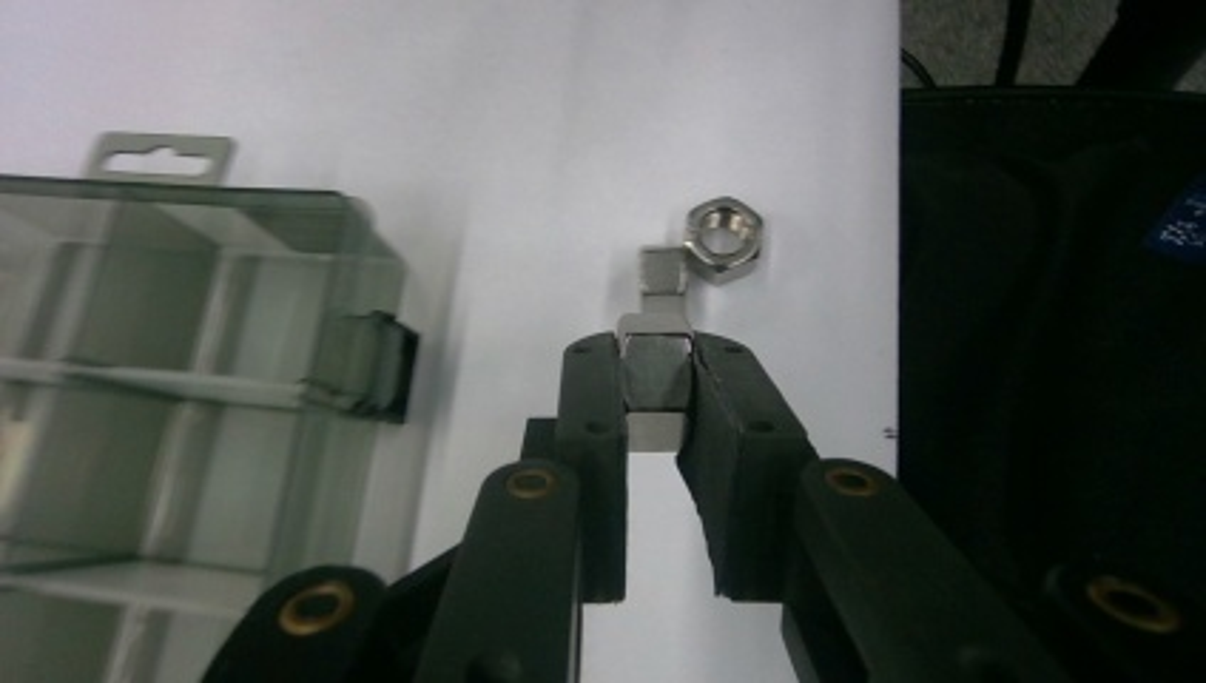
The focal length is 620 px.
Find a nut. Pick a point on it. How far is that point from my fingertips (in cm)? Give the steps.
Where the fingertips would meet: pixel (655, 382), depth ≈ 11.4 cm
Nut: pixel (721, 217), depth ≈ 17.7 cm
Forward = object depth - fingertip depth = 17.7 - 11.4 = 6.3 cm
Right of the fingertips ≈ 2.4 cm
Down from the fingertips ≈ -4.3 cm
Straight-line distance = sqrt(forward^2 + right^2 + down^2) = sqrt(6.3^2 + 2.4^2 + (-4.3)^2) = 8.0 cm
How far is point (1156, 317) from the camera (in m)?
0.221
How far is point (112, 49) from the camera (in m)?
0.227
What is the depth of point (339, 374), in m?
0.146
